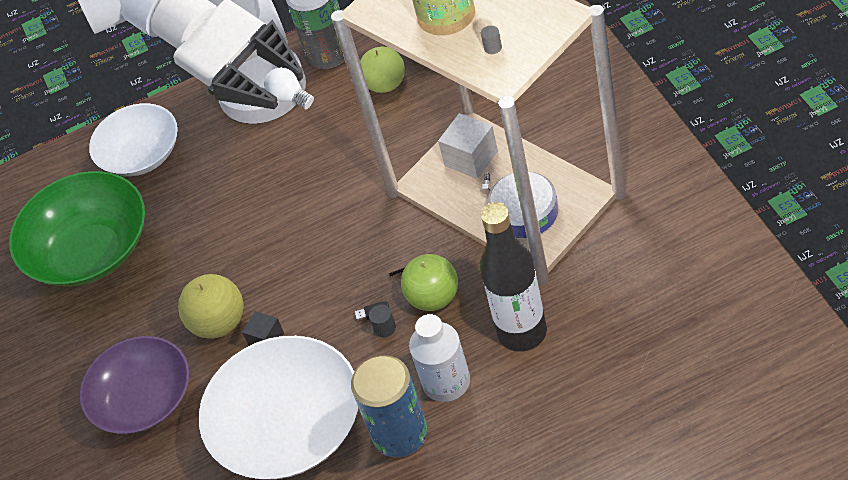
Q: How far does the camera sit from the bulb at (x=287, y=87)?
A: 5 feet
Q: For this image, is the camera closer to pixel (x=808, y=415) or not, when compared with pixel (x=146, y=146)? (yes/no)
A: yes
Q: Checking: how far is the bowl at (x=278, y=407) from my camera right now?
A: 6 feet
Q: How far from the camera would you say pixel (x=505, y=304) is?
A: 6 feet
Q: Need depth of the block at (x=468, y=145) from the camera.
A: 6 feet
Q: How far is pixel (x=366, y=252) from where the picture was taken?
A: 6 feet
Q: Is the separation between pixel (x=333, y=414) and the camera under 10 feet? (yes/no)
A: yes
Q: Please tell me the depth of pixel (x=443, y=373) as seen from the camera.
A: 6 feet
